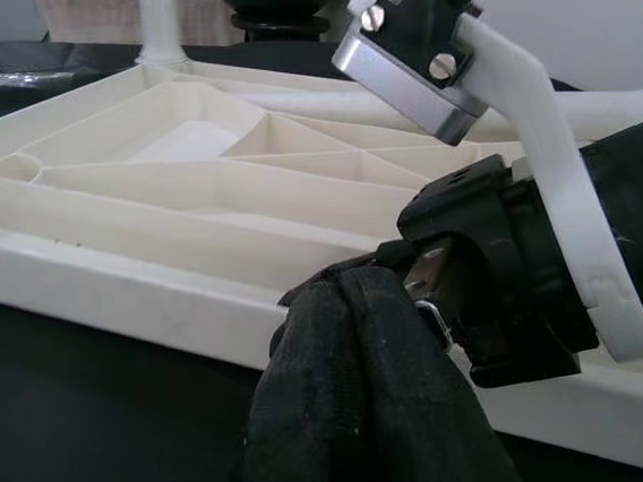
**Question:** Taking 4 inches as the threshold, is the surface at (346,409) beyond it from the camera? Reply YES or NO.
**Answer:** NO

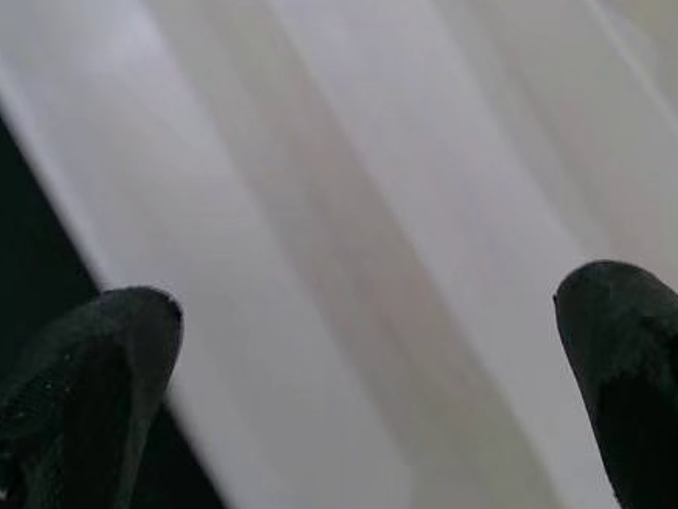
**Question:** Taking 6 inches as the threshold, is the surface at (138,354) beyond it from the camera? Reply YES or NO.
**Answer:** NO

